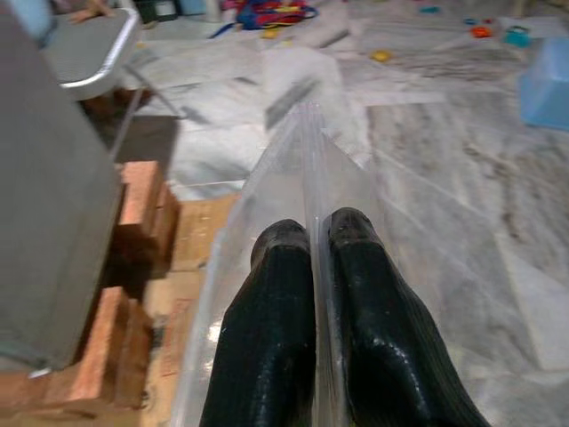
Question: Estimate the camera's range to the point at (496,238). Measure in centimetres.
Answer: 96.8 cm

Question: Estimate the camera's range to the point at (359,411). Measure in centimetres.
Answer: 6.3 cm

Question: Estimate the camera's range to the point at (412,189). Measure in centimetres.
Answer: 108.0 cm

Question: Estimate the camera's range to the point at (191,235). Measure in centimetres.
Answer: 100.8 cm

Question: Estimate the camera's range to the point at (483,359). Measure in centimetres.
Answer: 80.4 cm

